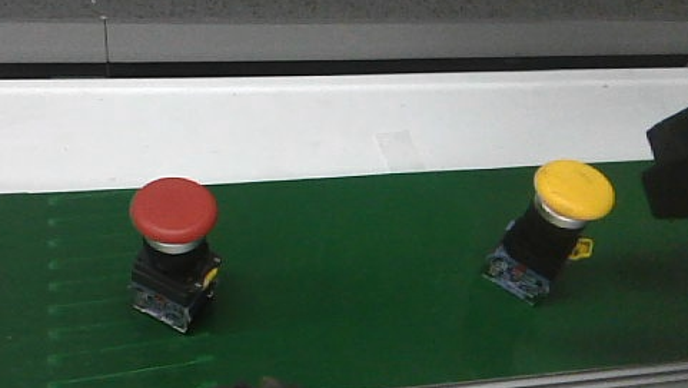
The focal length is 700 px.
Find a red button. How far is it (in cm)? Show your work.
Position in the image: (173, 211)
Edges: (130, 210), (216, 210)
Apparent span = 216 - 130 = 86 px
Real span ≈ 3.9 cm
Depth = focal length * real span / apparent span = 700 * 3.9 / 86 = 31.7 cm
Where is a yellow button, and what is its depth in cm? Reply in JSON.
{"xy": [574, 189], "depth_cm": 34.6}
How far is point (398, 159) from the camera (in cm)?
55.3
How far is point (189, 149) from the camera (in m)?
0.54
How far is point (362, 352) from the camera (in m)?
0.36
